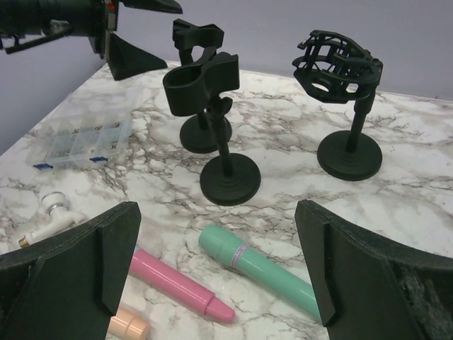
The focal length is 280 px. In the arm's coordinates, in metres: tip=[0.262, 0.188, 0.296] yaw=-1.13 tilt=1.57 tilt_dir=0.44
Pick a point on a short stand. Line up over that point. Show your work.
Short stand: at (230, 180)
Going straight down, the gripper lands at: (253, 323)
Gap right in the image ≈ -0.023 m
Gap up in the image ≈ 0.220 m
Image right, in the arm's axes = (cos(yaw), sin(yaw)) = (cos(-1.13), sin(-1.13)) = (0.427, -0.904)
Image up, in the arm's axes = (-sin(yaw), cos(yaw)) = (0.904, 0.427)
Move = gap right × image right + gap up × image up = -0.023 × (0.427, -0.904) + 0.220 × (0.904, 0.427) = (0.189, 0.115) m
New position = tip + move = (0.262, 0.188) + (0.189, 0.115) = (0.451, 0.303) m
Length of the move = √(0.189² + 0.115²) = 0.221 m
Lined up already (within 0.02 m)? 0.221 ≥ 0.02, so no
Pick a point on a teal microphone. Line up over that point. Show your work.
Teal microphone: at (219, 242)
Going straight down, the gripper lands at: (253, 323)
Gap right in the image ≈ -0.038 m
Gap up in the image ≈ 0.095 m
Image right, in the arm's axes = (cos(yaw), sin(yaw)) = (cos(-1.13), sin(-1.13)) = (0.427, -0.904)
Image up, in the arm's axes = (-sin(yaw), cos(yaw)) = (0.904, 0.427)
Move = gap right × image right + gap up × image up = -0.038 × (0.427, -0.904) + 0.095 × (0.904, 0.427) = (0.070, 0.075) m
New position = tip + move = (0.262, 0.188) + (0.070, 0.075) = (0.332, 0.263) m
Length of the move = √(0.070² + 0.075²) = 0.103 m
Lined up already (within 0.02 m)? 0.103 ≥ 0.02, so no
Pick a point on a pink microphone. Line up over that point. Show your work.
Pink microphone: at (158, 274)
Going straight down, the gripper lands at: (253, 323)
Gap right in the image ≈ -0.126 m
Gap up in the image ≈ 0.058 m
Image right, in the arm's axes = (cos(yaw), sin(yaw)) = (cos(-1.13), sin(-1.13)) = (0.427, -0.904)
Image up, in the arm's axes = (-sin(yaw), cos(yaw)) = (0.904, 0.427)
Move = gap right × image right + gap up × image up = -0.126 × (0.427, -0.904) + 0.058 × (0.904, 0.427) = (-0.001, 0.139) m
New position = tip + move = (0.262, 0.188) + (-0.001, 0.139) = (0.261, 0.327) m
Length of the move = √((-0.001)² + 0.139²) = 0.139 m
Lined up already (within 0.02 m)? 0.139 ≥ 0.02, so no
